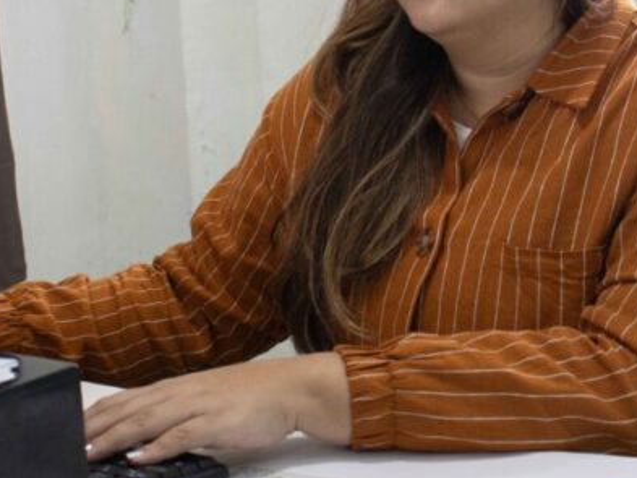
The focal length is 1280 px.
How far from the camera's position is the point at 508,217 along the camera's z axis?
1.30 meters

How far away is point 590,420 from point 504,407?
0.24 feet

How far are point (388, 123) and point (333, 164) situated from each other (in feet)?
0.26

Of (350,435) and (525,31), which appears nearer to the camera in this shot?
(350,435)

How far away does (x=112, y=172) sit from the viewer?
275 centimetres

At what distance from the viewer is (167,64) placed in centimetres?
264

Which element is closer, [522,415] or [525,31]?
[522,415]

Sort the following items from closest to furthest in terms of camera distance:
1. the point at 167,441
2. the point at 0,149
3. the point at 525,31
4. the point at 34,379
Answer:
the point at 34,379 < the point at 167,441 < the point at 525,31 < the point at 0,149

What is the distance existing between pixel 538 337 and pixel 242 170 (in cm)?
52

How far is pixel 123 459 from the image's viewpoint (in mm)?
990

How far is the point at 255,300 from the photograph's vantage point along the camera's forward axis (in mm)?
1497

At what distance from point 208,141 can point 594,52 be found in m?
1.49

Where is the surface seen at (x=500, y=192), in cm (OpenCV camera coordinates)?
(19, -5, 132)

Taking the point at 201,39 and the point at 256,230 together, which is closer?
the point at 256,230

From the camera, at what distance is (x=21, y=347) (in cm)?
137

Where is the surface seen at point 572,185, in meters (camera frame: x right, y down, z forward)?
(0.25, -0.05, 1.28)

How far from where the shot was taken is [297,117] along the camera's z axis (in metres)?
1.54

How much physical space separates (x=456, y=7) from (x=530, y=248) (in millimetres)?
272

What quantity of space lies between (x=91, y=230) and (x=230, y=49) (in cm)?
49

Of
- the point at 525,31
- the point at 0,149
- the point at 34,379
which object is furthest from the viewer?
the point at 0,149

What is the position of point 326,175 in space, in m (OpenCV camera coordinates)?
(0.01, -0.07, 1.43)

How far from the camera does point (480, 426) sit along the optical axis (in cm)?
104

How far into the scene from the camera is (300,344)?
1.49 meters
